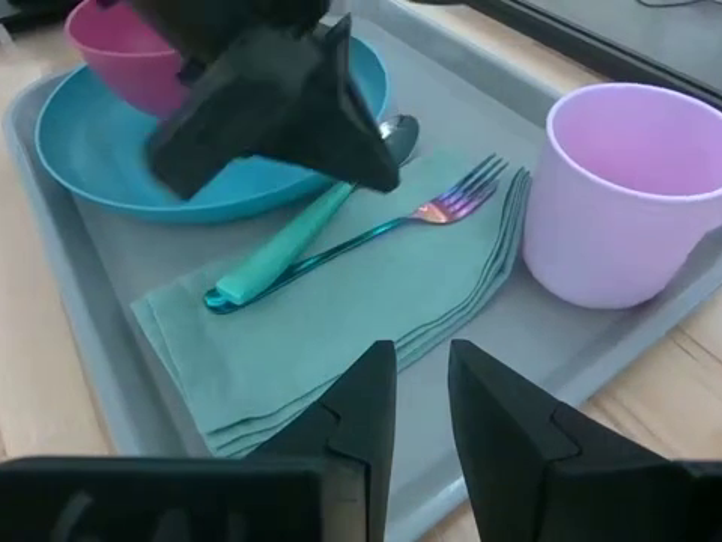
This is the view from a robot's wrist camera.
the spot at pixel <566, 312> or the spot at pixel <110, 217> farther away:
The spot at pixel <110, 217>
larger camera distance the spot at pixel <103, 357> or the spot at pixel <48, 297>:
The spot at pixel <48, 297>
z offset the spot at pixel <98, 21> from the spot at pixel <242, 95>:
18.7 centimeters
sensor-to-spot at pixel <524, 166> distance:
34.5 centimeters
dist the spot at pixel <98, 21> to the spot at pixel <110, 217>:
13.0 centimeters
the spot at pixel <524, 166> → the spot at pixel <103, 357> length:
28.9 centimeters
